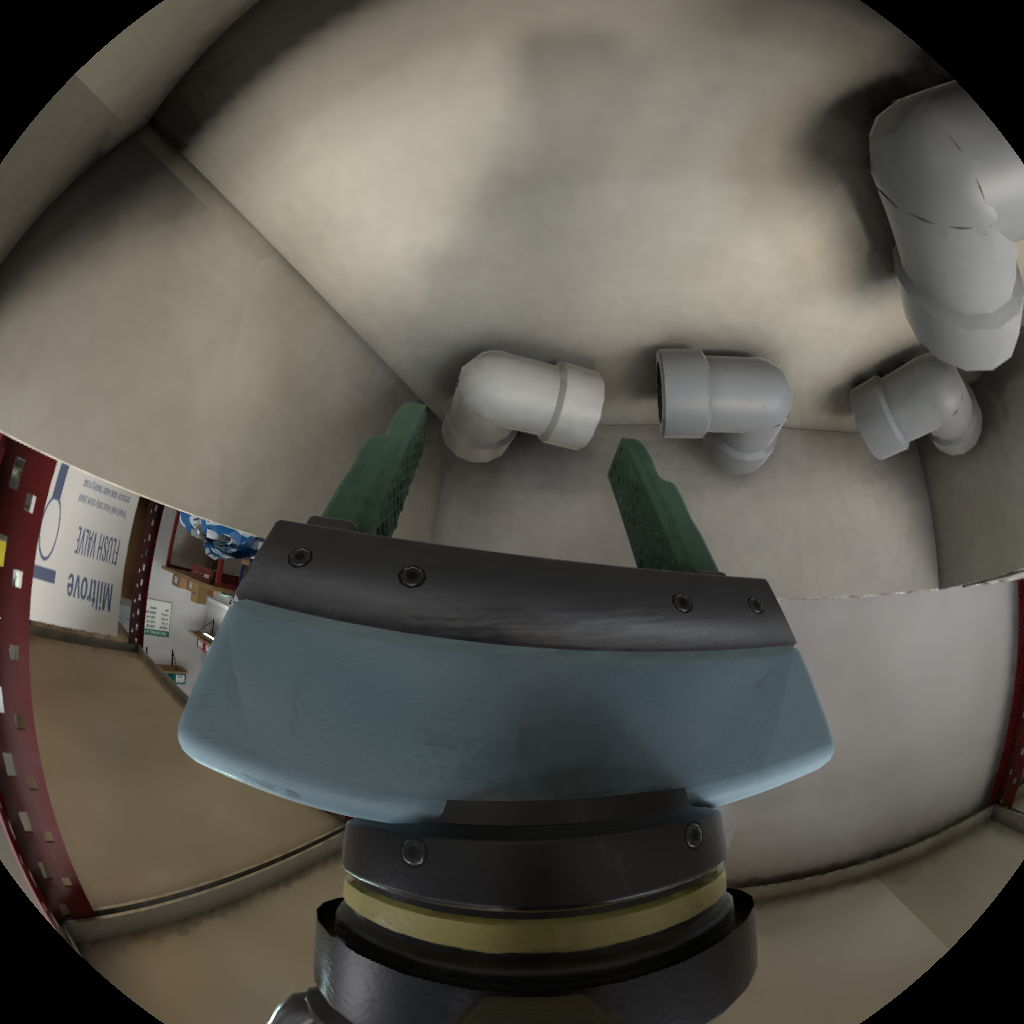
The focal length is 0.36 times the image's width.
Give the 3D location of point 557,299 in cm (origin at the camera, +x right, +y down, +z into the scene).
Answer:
(1.6, -7.7, 11.9)

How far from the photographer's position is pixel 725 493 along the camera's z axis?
0.17 meters

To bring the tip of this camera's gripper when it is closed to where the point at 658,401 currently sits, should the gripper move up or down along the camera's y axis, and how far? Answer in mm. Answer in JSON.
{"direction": "up", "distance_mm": 19}

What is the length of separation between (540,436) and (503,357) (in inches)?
1.49

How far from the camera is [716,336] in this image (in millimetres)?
121

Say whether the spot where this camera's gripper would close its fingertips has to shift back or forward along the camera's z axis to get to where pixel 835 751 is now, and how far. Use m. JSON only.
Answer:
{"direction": "forward", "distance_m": 0.056}

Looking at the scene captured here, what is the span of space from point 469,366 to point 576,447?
57 mm

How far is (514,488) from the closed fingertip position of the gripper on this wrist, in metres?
0.06

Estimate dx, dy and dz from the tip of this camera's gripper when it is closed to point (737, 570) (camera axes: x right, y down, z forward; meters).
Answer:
(0.107, 0.058, 0.010)

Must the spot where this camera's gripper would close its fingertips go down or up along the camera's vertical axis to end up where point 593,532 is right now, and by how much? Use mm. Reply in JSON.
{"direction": "down", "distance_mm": 40}

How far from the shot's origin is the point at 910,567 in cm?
12.1

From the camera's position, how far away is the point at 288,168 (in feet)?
0.20

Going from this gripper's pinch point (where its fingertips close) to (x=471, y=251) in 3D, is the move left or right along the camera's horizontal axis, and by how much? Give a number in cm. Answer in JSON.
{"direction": "left", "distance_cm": 1.8}

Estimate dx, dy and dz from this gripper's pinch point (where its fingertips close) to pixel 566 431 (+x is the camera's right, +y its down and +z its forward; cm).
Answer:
(1.7, -0.3, -0.4)

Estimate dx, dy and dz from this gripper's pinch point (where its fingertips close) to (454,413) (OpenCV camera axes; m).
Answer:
(-0.030, -0.014, 0.011)

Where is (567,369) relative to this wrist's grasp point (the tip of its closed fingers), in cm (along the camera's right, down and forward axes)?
(1.8, -2.8, -0.9)

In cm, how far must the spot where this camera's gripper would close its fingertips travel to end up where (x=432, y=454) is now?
8.0

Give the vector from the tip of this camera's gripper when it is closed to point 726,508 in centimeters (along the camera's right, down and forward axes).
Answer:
(10.5, 2.8, 2.0)

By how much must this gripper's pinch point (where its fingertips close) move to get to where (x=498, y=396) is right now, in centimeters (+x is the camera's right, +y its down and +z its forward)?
(-1.0, -1.4, -1.3)

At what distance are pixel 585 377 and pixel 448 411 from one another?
2.58 inches
